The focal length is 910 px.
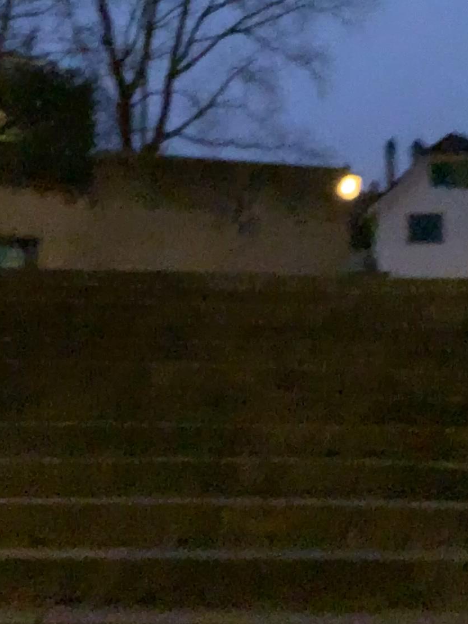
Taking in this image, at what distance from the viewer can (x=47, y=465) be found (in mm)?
4375

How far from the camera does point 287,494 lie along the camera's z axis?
423 cm

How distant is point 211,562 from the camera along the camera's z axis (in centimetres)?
377

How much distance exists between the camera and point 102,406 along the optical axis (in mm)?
4982

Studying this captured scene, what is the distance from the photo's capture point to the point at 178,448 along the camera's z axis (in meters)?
4.57

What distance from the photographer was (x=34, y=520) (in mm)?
3955

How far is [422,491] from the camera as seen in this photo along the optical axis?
430 centimetres

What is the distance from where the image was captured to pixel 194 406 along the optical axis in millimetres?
5040

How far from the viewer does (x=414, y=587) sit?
11.9ft

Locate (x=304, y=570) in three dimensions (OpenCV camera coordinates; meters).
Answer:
(0.28, 1.04, 3.75)
